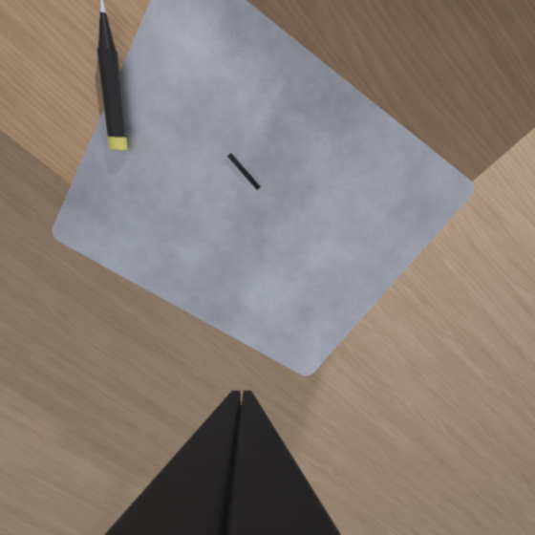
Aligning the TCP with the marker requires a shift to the left.
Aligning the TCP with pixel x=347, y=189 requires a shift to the right.
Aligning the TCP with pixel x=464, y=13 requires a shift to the right.
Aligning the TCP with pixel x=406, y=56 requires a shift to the right.
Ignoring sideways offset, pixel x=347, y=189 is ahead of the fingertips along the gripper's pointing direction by 301 mm.
